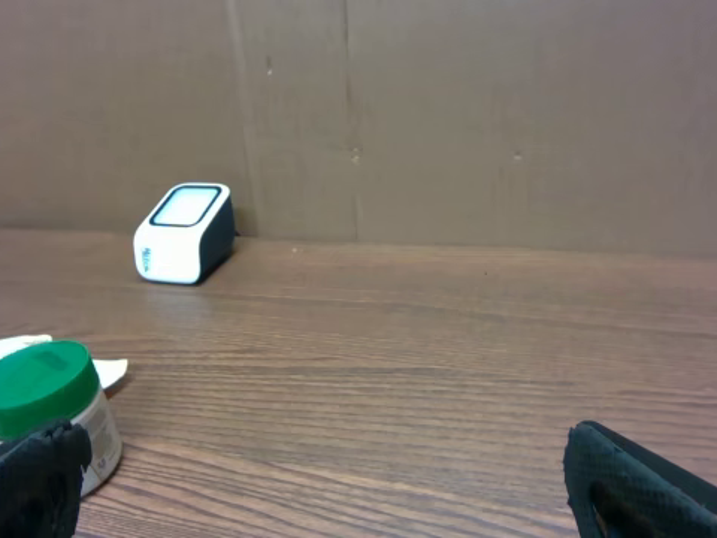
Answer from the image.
The depth at the spot at (84, 235) is 73.9 centimetres.
The spot at (185, 27) has a depth from the camera of 58.7 centimetres.
The segment joining the spot at (318, 172) and the spot at (675, 431) has a length of 46.1 centimetres.
The estimated distance from the spot at (84, 235) to the spot at (492, 220) is 61.1 centimetres.
Along the camera's viewing axis, the spot at (517, 368) is 40.4 centimetres out.
Measured point to point, the spot at (410, 142) and the spot at (517, 368) are 30.5 centimetres apart.
